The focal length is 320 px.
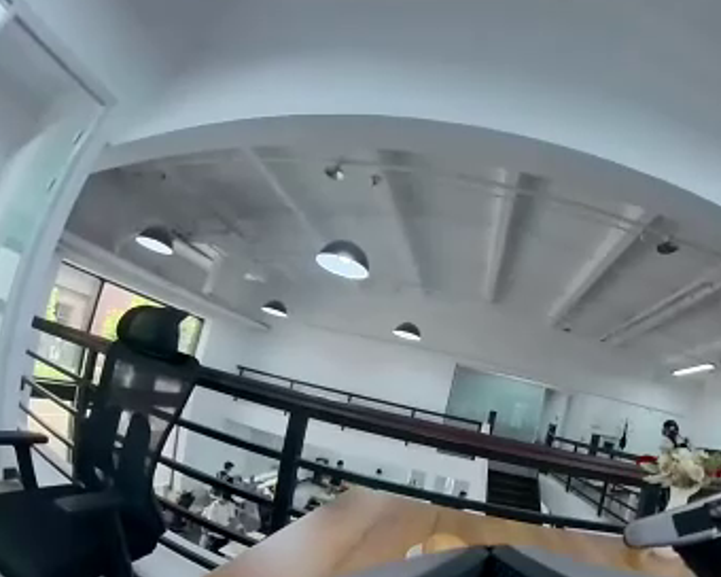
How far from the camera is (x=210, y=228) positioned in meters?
6.48

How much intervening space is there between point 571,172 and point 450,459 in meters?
5.90

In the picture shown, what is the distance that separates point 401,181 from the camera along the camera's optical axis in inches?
166.89

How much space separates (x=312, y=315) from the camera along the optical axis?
7.13 metres

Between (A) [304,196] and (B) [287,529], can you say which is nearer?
(B) [287,529]

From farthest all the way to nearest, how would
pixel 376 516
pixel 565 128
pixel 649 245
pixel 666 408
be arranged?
1. pixel 666 408
2. pixel 649 245
3. pixel 565 128
4. pixel 376 516

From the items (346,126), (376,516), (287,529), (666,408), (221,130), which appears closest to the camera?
(287,529)

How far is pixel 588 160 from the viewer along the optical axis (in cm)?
112.9

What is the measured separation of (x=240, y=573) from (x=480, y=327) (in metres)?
6.10

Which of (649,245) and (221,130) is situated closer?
(221,130)

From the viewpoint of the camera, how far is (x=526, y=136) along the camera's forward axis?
3.977 feet

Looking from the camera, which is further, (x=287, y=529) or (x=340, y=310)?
(x=340, y=310)

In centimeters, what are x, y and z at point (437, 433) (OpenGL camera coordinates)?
(22.3, -44.6, -90.5)

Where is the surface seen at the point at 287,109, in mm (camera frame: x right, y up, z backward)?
(-400, 902, -1686)

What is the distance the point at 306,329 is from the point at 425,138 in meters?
5.94

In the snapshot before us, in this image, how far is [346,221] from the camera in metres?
5.38

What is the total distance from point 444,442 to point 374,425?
9.33 inches

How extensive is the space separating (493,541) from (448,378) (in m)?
5.47

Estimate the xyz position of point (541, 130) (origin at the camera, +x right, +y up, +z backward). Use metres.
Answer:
(0.696, 0.716, -1.212)

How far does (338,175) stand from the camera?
3.33m

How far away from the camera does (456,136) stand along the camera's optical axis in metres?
1.38

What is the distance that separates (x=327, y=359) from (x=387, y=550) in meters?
6.26

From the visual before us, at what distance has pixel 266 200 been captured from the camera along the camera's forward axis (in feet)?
17.70
